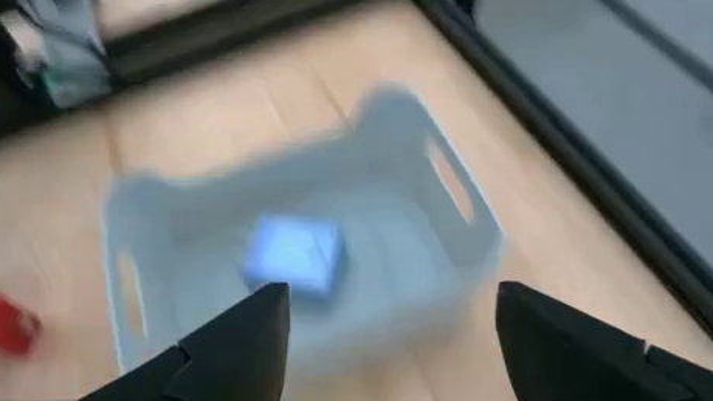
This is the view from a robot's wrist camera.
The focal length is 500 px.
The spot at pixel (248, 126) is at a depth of 16.0 in.
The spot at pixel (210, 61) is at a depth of 17.6 in.
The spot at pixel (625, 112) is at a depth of 58.3 in.
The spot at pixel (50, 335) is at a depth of 12.5 in.
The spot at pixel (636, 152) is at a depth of 55.3 in.
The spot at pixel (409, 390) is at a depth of 11.2 in.
